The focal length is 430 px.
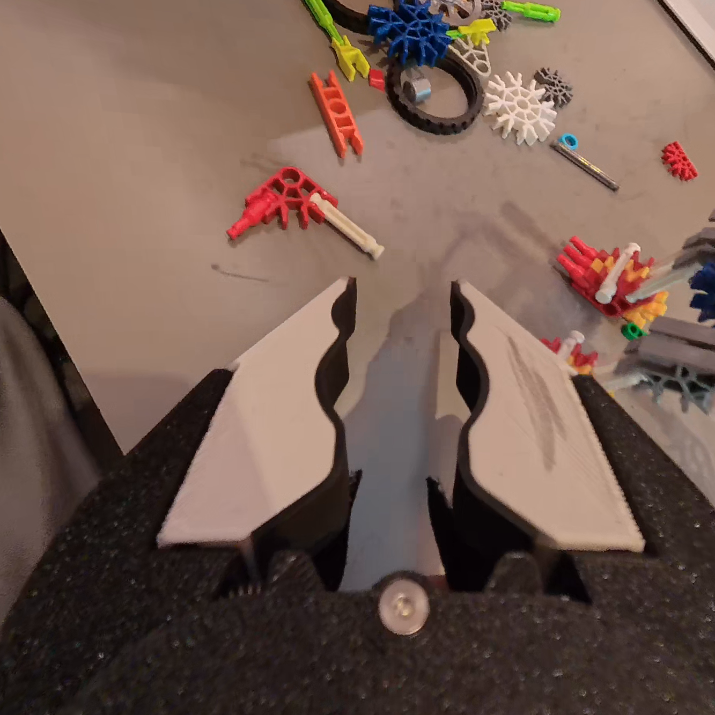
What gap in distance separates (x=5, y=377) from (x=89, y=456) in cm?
5.2

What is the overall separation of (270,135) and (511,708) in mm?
183

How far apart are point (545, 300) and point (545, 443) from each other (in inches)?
4.62

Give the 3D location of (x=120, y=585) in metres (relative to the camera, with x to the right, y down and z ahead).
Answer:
(-0.030, 0.029, 0.063)

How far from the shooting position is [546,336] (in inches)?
6.74

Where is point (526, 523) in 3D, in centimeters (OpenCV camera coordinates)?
(2.6, 2.5, 6.4)

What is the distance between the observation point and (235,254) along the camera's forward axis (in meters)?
0.156

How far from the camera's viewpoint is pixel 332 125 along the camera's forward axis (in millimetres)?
170

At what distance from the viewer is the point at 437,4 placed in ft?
0.639

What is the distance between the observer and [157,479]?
0.076 m

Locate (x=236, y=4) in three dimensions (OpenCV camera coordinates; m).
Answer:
(-0.050, -0.151, 0.181)

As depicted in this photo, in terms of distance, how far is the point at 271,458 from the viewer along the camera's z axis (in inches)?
3.07

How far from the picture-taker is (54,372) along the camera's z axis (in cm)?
23.9

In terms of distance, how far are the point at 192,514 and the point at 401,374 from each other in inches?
3.83

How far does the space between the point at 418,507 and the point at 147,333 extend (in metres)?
0.104

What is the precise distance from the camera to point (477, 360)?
9.7 cm

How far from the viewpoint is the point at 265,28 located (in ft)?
0.594
